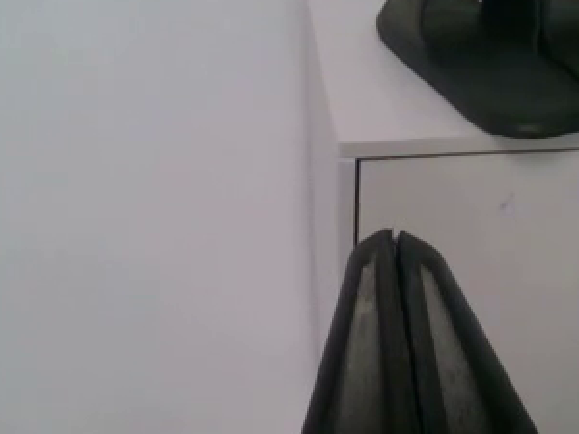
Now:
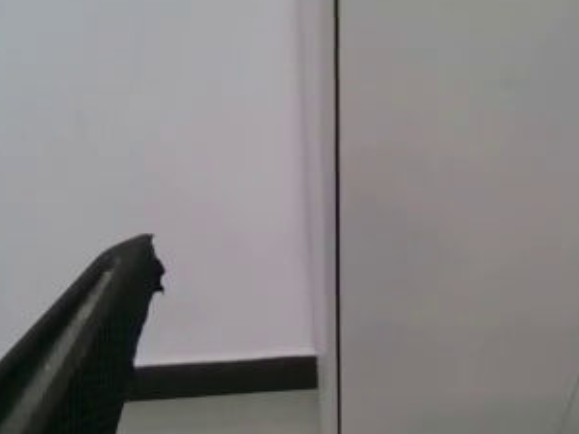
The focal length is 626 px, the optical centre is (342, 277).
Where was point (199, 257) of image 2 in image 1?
[207, 383]
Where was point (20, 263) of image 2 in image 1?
[29, 392]
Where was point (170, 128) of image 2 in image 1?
[180, 276]
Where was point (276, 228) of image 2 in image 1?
[284, 358]
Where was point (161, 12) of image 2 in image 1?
[172, 177]
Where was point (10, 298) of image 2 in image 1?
[19, 421]
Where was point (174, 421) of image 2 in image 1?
out of view
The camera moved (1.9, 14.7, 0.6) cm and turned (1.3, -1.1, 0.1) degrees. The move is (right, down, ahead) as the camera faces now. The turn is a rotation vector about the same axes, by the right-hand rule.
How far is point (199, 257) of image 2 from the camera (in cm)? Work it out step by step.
Match in image 1: (207, 383)
Lens distortion: small
Corrected for the turn = (207, 383) rotated by (-1.3, 1.1, -0.1) degrees = (219, 397)
Shift in y = 397 - 257 = 140 px
Pixels from centre = 397 - 277 = 120 px
Depth = (focal length * move down - pixels from centre * move ahead) / shift = (626 * 14.7 - 120 * 0.6) / 140 = (9202.2 - 72) / 140 = 9130.2 / 140 = 65.2 cm
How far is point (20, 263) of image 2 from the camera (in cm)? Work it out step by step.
Match in image 1: (29, 392)
Lens distortion: small
Corrected for the turn = (29, 392) rotated by (-1.3, 1.1, -0.1) degrees = (43, 406)
Shift in y = 406 - 263 = 143 px
Pixels from centre = 406 - 277 = 129 px
Depth = (focal length * move down - pixels from centre * move ahead) / shift = (626 * 14.7 - 129 * 0.6) / 143 = (9202.2 - 77.4) / 143 = 9124.8 / 143 = 63.8 cm
